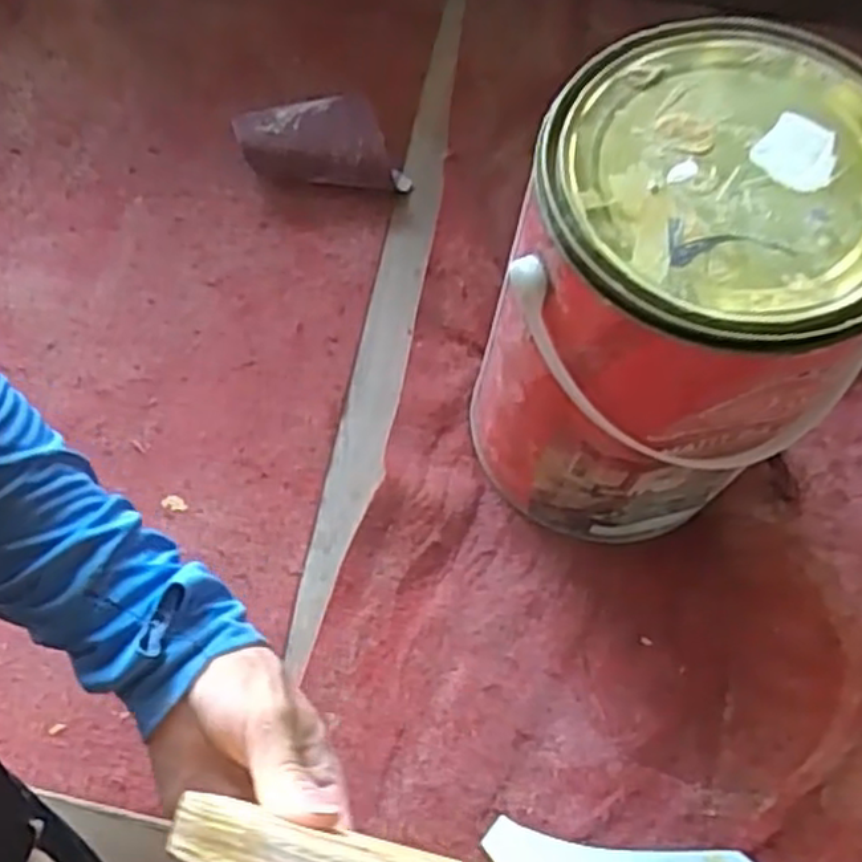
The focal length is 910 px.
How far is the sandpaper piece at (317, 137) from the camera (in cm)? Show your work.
Edges: (237, 143), (386, 143)
True span ≈ 11.1 cm
Apparent span = 386 − 237 = 149 px
Distance = focal length × true span ÷ apparent span = 910 × 11.1 ÷ 149 = 67.8 cm
